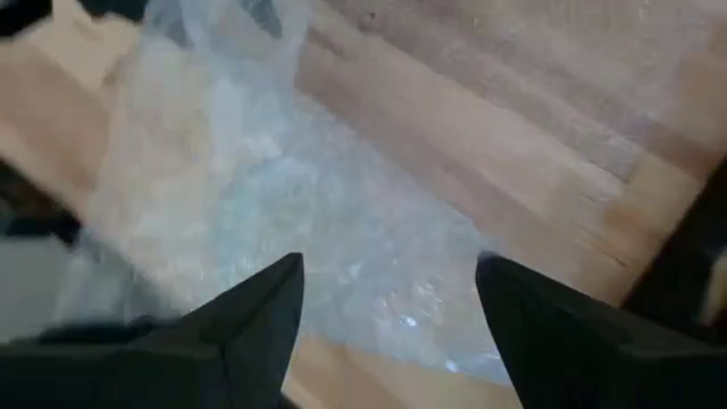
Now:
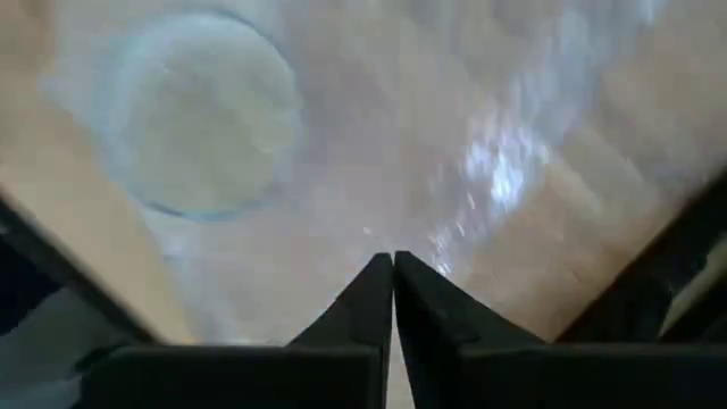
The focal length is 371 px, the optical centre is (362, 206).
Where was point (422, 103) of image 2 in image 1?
[443, 123]
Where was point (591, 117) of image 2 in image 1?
[595, 114]
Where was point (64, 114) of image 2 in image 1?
[170, 167]
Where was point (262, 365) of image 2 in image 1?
on the gripper
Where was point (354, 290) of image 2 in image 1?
on the gripper
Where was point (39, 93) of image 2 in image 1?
[152, 155]
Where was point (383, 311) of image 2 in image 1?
on the gripper
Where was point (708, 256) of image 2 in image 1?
out of view
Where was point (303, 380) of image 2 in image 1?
on the gripper
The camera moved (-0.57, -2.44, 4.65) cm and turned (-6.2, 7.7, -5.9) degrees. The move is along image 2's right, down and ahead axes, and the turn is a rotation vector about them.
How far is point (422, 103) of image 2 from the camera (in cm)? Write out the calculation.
Match in image 1: (443, 123)
Lens distortion: small
Without the rotation = (443, 123) rotated by (6.2, -7.7, 5.9) degrees = (404, 88)
Disparity in x = 404 - 422 = -18 px
Pixels from centre = 404 - 362 = 42 px
Depth = (focal length * move right - pixels from centre * move ahead) / disparity = (371 * (-0.57) - 42 * 4.65) / (-18) = (-211.47 - 195.3) / (-18) = -406.77 / (-18) = 22.6 cm
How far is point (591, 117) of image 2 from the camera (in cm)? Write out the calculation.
Match in image 1: (595, 114)
Lens distortion: small
Without the rotation = (595, 114) rotated by (6.2, -7.7, 5.9) degrees = (546, 100)
Disparity in x = 546 - 591 = -45 px
Pixels from centre = 546 - 362 = 184 px
Depth = (focal length * move right - pixels from centre * move ahead) / disparity = (371 * (-0.57) - 184 * 4.65) / (-45) = (-211.47 - 855.6) / (-45) = -1067.07 / (-45) = 23.7 cm
